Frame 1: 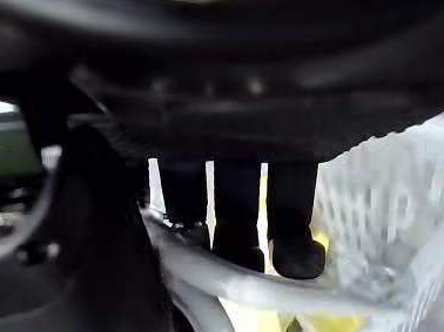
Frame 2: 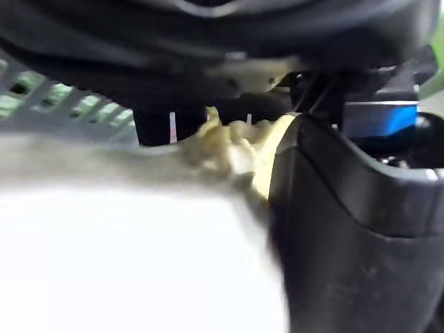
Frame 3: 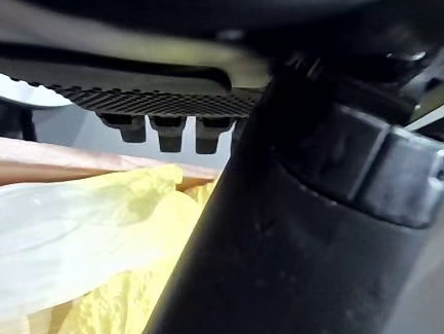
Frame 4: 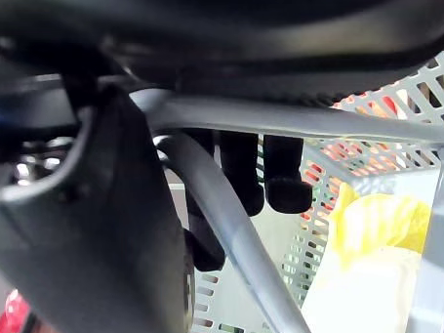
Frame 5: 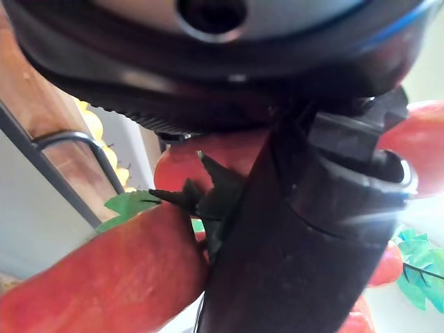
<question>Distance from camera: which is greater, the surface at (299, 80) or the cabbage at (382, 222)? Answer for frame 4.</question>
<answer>cabbage at (382, 222)</answer>
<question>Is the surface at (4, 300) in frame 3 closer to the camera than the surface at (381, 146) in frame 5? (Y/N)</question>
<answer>N</answer>
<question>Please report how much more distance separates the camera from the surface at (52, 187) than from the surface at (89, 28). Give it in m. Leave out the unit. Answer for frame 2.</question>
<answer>0.041</answer>
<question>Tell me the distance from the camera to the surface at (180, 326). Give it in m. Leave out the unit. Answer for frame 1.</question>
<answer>0.112</answer>
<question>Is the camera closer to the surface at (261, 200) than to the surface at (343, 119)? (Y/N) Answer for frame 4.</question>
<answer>N</answer>
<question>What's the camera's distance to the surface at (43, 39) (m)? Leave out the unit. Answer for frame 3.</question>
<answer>0.048</answer>
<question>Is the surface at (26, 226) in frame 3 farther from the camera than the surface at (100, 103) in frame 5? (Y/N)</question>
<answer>Y</answer>
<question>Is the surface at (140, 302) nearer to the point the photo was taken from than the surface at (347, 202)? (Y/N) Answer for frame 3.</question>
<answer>N</answer>
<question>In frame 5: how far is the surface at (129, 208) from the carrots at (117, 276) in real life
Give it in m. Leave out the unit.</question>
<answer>0.045</answer>
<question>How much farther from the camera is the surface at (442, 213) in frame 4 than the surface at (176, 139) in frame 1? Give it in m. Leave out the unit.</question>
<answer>0.067</answer>
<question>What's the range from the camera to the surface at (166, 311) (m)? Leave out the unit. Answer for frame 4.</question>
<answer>0.081</answer>
